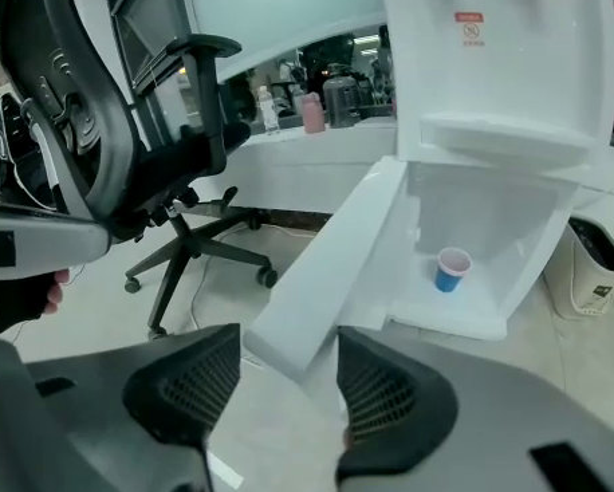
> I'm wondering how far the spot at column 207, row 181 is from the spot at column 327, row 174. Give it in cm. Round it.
66 cm
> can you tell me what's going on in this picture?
a gripper's-eye view of an office-like room, with a black wheeled chair on the left, bottles on a white surface at the back, and a cup sitting in the open lower part of a white unit on the right.
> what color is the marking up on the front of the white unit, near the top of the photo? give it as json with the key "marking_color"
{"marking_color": "red"}
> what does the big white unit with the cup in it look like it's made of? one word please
plastic
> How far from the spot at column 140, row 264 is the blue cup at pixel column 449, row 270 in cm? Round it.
98 cm
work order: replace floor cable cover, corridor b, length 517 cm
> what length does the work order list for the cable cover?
the work order lists a length of 517 cm.
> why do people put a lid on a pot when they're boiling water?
a lid traps the heat so the water boils faster.
